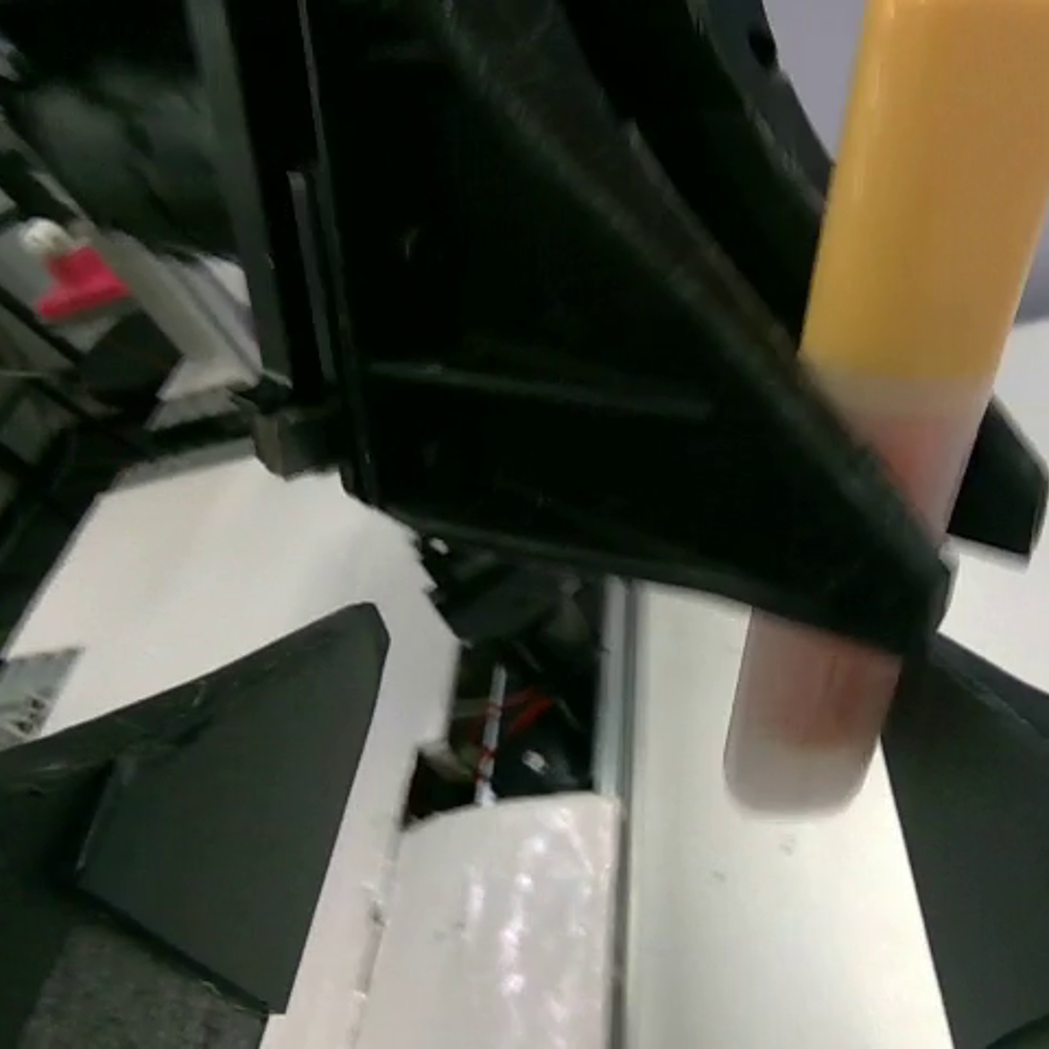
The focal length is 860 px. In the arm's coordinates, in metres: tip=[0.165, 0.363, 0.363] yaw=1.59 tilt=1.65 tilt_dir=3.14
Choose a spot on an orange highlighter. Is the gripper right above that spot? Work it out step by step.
Orange highlighter: at (969, 86)
Where the gripper would land: (621, 628)
Error right in the image ≈ 0.058 m
Error up in the image ≈ -0.009 m (measured in the arm's xy plane; from this camera angle, the point appears above the landing spot)
Image right, in the arm's axes = (cos(yaw), sin(yaw)) = (cos(1.59), sin(1.59)) = (-0.019, 1.000)
Image up, in the arm's axes = (-sin(yaw), cos(yaw)) = (-1.000, -0.019)
Move = error right × image right + error up × image up = 0.058 × (-0.019, 1.000) + (-0.009) × (-1.000, -0.019) = (0.008, 0.058) m
Target = tip + move = (0.165, 0.363) + (0.008, 0.058) = (0.173, 0.421) m
Length of the move = √(0.008² + 0.058²) = 0.059 m
Lined up (within 0.02 m)? 0.059 ≥ 0.02, so no
